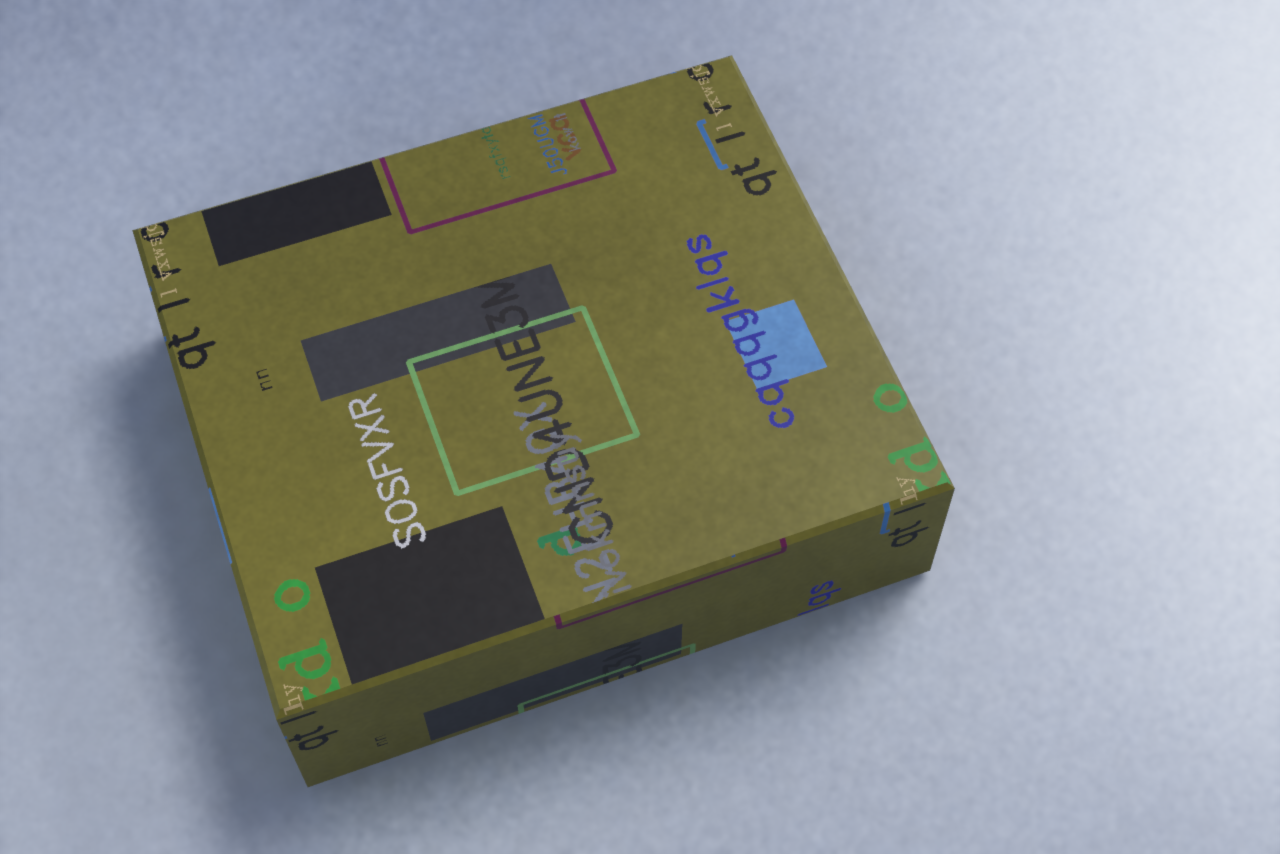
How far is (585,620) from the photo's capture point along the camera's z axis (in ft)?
0.76

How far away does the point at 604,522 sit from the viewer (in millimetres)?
234

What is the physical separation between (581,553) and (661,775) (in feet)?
0.11

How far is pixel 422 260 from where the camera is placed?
0.832ft

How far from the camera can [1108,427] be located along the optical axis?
27.0cm

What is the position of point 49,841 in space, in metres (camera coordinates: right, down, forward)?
(-0.075, 0.052, 0.241)

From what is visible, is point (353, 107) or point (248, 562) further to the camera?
point (353, 107)

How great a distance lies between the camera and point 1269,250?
285mm

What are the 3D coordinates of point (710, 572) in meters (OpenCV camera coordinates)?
(0.009, 0.018, 0.232)

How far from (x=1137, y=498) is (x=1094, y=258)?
0.04 m

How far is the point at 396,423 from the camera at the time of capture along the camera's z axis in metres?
0.24

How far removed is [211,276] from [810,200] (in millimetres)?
92

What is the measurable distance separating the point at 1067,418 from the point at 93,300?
0.468 feet

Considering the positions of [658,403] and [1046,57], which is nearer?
[658,403]

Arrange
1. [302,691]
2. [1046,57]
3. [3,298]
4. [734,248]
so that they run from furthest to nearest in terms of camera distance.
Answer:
[1046,57]
[3,298]
[734,248]
[302,691]

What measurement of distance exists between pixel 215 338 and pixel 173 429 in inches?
1.09

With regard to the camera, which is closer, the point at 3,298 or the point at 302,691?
the point at 302,691

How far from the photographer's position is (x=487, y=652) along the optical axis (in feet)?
0.75

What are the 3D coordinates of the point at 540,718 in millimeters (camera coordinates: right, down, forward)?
(-13, 38, 249)

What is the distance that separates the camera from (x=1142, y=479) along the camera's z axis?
0.872ft

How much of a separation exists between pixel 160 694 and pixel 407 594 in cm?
4.3

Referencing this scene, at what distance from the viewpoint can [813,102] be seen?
299 millimetres

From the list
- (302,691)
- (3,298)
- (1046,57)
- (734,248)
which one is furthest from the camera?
(1046,57)
